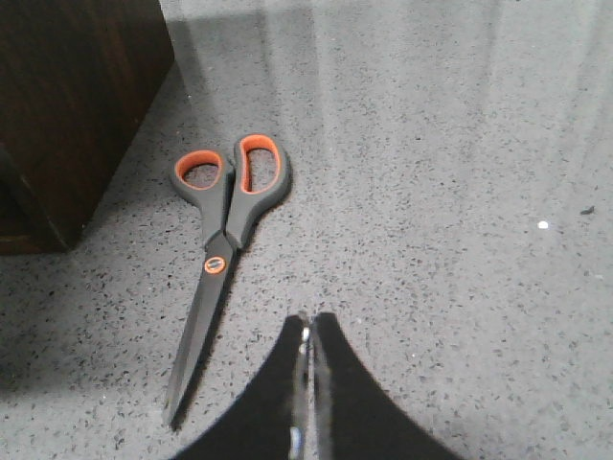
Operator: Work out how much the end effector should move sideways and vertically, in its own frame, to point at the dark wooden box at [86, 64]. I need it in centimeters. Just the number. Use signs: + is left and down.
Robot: 13.6, -5.8
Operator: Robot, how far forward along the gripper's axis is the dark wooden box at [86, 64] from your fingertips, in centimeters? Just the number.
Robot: 21.1
